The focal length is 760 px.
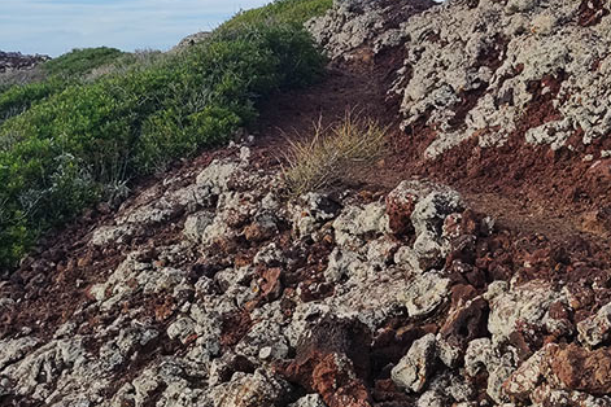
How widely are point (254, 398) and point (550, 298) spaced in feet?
5.21

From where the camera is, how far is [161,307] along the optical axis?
5.36 metres

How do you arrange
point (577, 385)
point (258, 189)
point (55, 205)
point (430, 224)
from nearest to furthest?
point (577, 385) → point (430, 224) → point (258, 189) → point (55, 205)

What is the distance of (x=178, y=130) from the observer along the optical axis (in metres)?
8.70

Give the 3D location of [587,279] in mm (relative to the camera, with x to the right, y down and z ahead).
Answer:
(1557, 422, 4090)

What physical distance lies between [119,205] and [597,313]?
208 inches

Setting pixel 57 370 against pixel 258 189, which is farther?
pixel 258 189

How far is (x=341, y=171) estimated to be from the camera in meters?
6.82

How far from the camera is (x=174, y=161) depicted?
8438mm

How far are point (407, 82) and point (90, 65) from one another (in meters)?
11.4

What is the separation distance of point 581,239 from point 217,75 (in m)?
6.08

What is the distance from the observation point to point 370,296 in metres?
4.64

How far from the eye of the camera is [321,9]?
15.1m

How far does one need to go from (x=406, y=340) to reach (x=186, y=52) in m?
8.54

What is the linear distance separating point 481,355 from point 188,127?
5708mm

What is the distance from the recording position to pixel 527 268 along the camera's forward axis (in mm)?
4338

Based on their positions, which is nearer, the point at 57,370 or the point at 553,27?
the point at 57,370

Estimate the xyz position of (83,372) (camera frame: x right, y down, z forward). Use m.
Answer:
(-1.35, 1.04, 4.93)

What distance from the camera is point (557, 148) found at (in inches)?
264

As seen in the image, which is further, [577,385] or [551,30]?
[551,30]

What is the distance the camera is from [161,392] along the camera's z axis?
4423 mm

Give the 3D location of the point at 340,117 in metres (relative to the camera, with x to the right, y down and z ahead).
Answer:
(0.45, -1.08, 9.56)

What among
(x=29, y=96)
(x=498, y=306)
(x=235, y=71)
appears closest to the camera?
(x=498, y=306)
